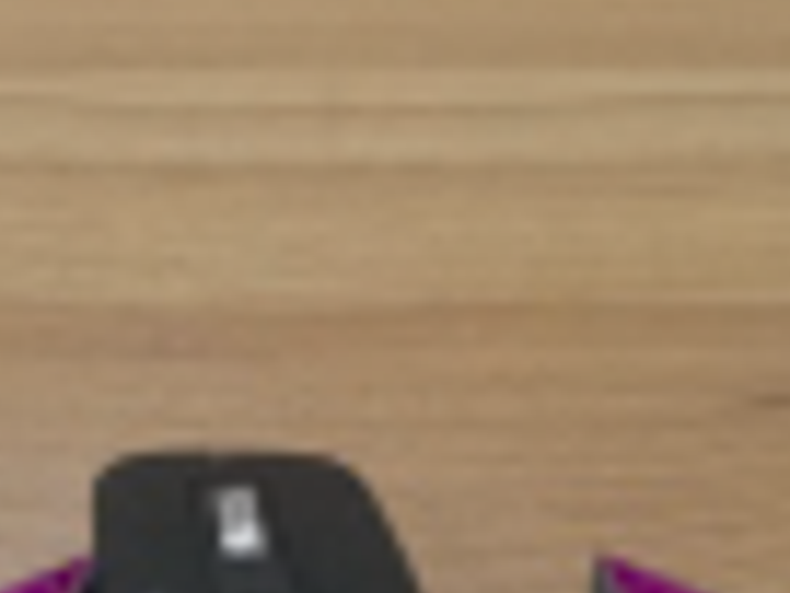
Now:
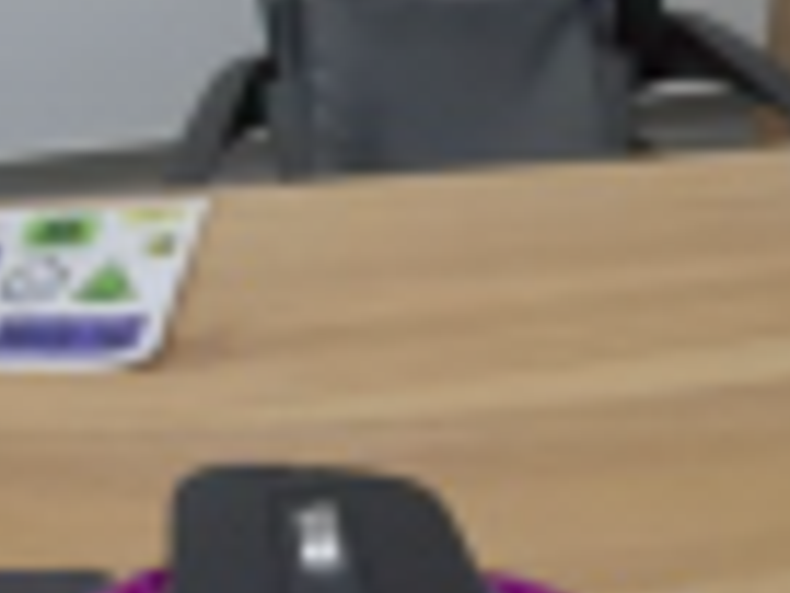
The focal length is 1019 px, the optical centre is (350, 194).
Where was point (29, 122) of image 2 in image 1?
out of view
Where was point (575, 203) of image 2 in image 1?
out of view
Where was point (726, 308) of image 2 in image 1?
out of view
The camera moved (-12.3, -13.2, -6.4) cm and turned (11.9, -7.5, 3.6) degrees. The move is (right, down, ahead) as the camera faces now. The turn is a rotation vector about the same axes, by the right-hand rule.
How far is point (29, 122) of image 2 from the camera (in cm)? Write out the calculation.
Match in image 1: out of view, so can't triangulate
Estimated depth ≈ 189.7 cm
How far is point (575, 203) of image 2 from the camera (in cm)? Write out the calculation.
Match in image 1: out of view, so can't triangulate
Estimated depth ≈ 58.5 cm
